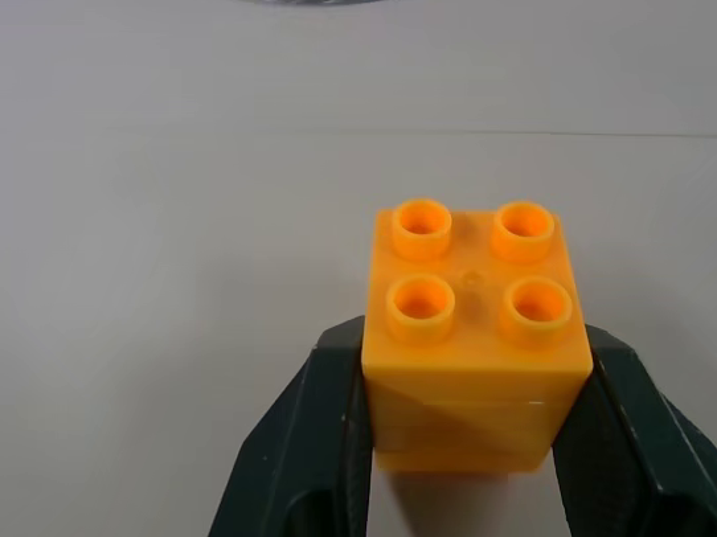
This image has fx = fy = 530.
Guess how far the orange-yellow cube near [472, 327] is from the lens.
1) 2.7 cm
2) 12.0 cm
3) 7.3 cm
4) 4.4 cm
3

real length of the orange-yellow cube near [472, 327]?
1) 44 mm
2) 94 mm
1

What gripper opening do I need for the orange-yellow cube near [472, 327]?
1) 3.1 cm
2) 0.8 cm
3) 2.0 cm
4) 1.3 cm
1

